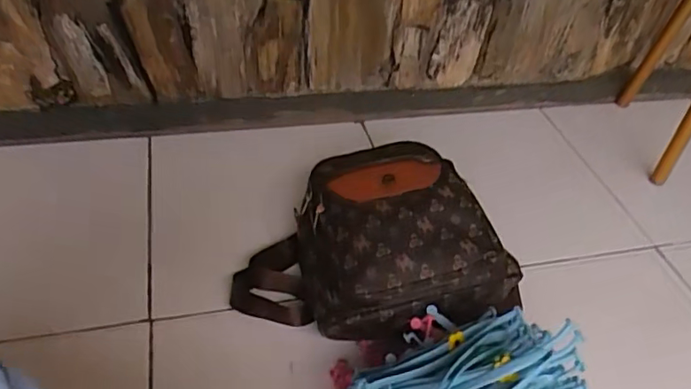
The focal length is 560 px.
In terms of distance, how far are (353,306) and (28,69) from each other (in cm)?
62.0

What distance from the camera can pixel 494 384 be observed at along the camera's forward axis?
0.52m

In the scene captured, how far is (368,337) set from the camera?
693 millimetres

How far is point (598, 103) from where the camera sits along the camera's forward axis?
45.18 inches

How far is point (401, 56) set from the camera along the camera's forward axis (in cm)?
100.7

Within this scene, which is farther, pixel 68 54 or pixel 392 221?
pixel 68 54

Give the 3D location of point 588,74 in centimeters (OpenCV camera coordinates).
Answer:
(49.6, -24.4, 113.8)

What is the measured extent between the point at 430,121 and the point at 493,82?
152 mm

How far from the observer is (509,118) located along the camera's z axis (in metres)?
1.10

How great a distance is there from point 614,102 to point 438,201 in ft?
2.27

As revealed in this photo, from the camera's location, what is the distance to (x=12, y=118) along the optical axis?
889 mm

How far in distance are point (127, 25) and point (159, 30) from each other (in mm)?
46

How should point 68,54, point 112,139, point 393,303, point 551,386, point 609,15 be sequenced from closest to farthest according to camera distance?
1. point 551,386
2. point 393,303
3. point 68,54
4. point 112,139
5. point 609,15

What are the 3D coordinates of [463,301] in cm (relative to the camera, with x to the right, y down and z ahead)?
(14.3, 13.0, 67.4)

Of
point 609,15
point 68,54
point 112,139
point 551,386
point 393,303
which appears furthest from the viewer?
point 609,15

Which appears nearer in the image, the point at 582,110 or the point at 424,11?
the point at 424,11

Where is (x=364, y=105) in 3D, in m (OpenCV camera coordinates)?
(0.036, -0.167, 1.044)

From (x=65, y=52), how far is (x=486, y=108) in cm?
75.4

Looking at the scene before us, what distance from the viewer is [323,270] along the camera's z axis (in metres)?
0.71

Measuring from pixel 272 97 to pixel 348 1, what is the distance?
0.21 metres

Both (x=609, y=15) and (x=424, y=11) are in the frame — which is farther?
(x=609, y=15)

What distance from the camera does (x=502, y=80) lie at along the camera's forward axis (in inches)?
43.45

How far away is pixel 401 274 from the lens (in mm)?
655
